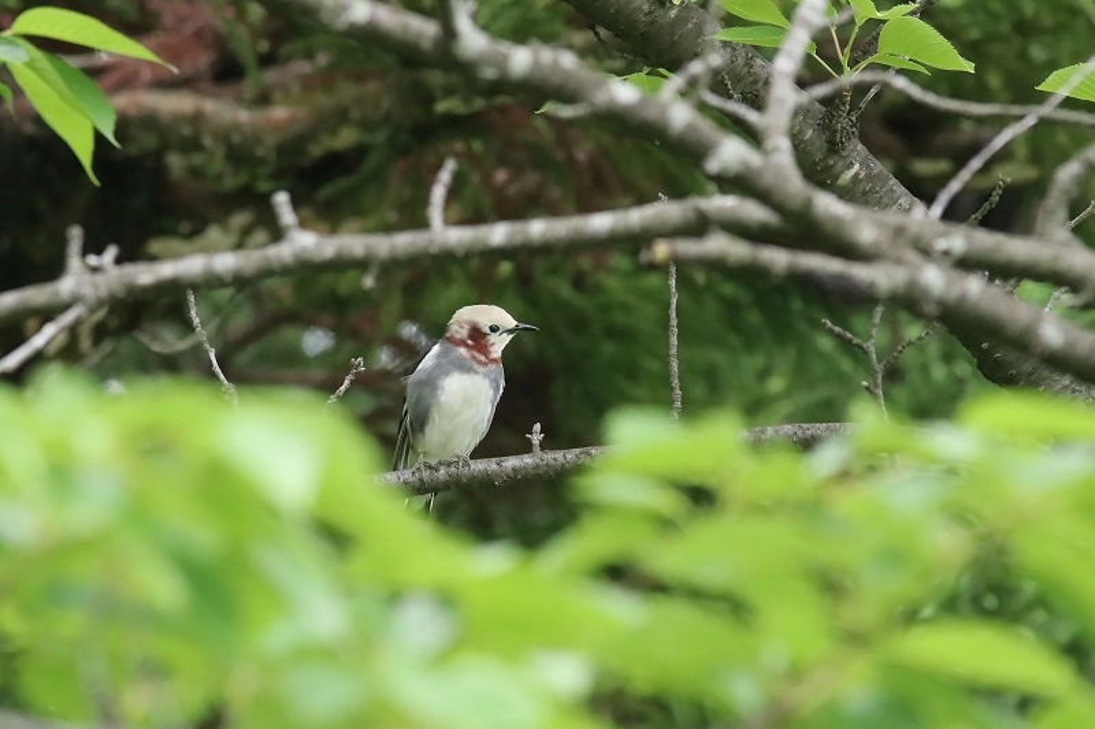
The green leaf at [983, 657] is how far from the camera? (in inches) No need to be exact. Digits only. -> 35
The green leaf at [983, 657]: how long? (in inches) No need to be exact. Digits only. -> 3
